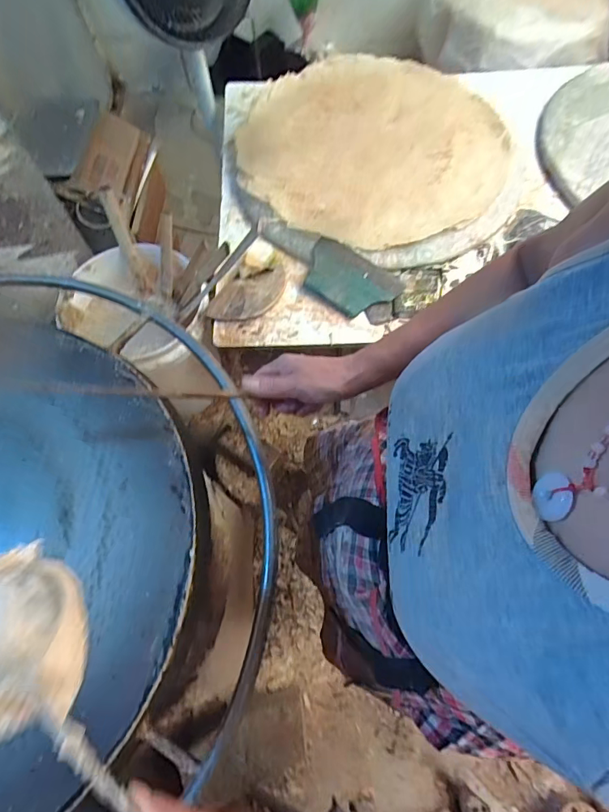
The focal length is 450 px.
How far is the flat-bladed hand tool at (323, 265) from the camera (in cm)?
87.9
